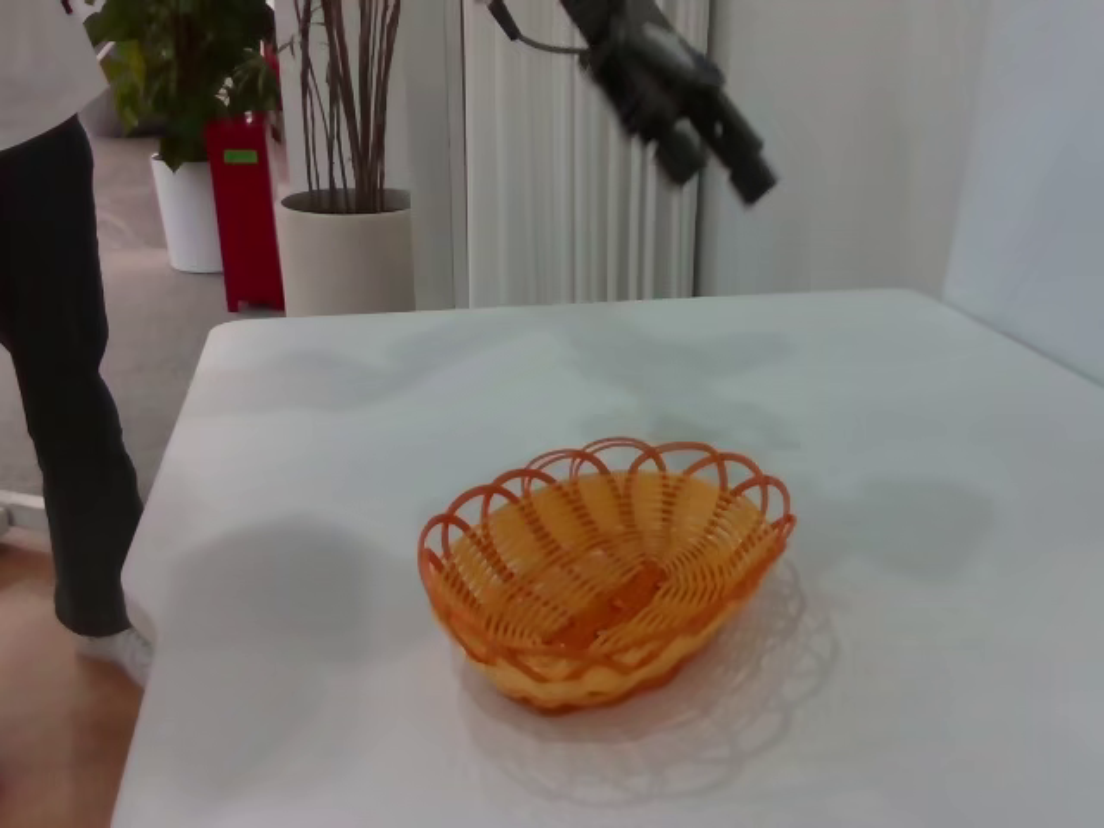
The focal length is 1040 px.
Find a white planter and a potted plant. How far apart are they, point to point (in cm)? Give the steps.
White planter: pixel (185, 190), depth ≈ 316.4 cm
Potted plant: pixel (342, 232), depth ≈ 219.7 cm
Difference across the image ≈ 73.3 cm
Depth difference = 316.4 - 219.7 = 96.7 cm
Total distance = √(difference across the image² + depth difference²) = √(73.3² + 96.7²) = 121.3 cm
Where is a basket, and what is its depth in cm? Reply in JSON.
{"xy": [580, 582], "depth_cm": 44.4}
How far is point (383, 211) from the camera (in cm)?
227.1
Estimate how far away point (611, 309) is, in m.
0.858
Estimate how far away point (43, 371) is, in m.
1.296
